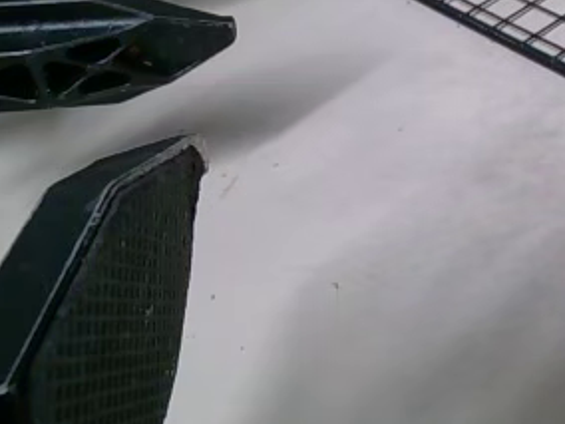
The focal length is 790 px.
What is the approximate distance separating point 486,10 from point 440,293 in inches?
4.29

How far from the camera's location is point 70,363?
69mm

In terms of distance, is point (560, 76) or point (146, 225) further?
point (560, 76)

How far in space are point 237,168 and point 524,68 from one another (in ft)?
0.284

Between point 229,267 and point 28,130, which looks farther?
point 28,130

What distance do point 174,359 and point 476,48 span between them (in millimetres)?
168

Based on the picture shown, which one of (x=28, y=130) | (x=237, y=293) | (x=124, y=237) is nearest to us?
(x=124, y=237)

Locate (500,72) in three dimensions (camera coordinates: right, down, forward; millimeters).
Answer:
(63, -40, 220)

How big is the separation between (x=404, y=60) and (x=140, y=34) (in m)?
0.100

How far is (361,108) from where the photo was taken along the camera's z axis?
0.225 meters

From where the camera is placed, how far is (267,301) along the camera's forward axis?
187 mm

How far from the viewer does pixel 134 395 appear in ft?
0.268

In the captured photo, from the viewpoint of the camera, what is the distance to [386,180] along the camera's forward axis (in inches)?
7.98

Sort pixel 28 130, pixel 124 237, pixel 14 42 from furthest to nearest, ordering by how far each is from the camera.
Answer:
1. pixel 28 130
2. pixel 14 42
3. pixel 124 237

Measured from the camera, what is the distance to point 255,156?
223 millimetres

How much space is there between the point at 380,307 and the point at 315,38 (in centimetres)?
11.1

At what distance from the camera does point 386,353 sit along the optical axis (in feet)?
0.553

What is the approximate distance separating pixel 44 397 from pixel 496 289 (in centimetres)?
12.4

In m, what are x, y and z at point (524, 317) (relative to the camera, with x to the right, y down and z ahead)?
(0.051, 0.022, 0.164)

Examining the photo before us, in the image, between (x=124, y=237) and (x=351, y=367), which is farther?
(x=351, y=367)

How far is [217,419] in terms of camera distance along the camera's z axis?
17.0cm

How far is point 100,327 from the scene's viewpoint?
2.94 inches

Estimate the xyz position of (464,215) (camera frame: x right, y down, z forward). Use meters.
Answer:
(0.044, 0.001, 0.188)
